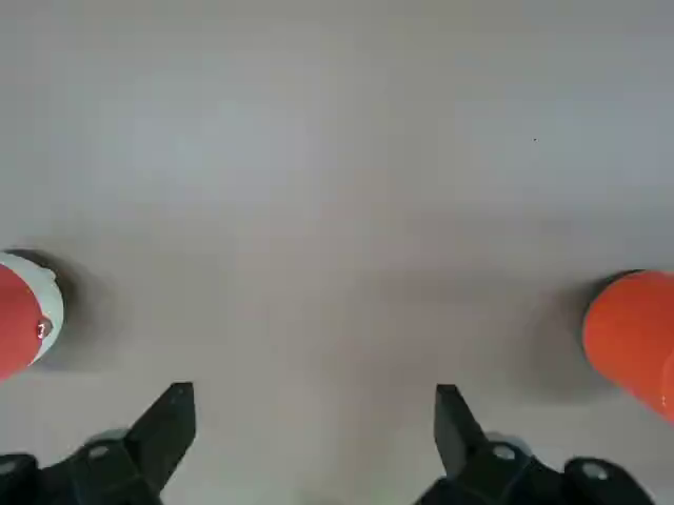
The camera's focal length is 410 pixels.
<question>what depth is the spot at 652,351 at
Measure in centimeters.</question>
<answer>approximately 49.0 cm</answer>
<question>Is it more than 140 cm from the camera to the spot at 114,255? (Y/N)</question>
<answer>N</answer>
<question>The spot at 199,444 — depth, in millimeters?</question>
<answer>approximately 686 mm</answer>
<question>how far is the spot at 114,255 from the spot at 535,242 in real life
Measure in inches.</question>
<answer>approximately 25.3 in</answer>
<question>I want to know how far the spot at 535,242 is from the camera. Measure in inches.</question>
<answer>approximately 24.1 in</answer>
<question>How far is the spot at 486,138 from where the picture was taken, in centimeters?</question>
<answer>approximately 58.6 cm</answer>
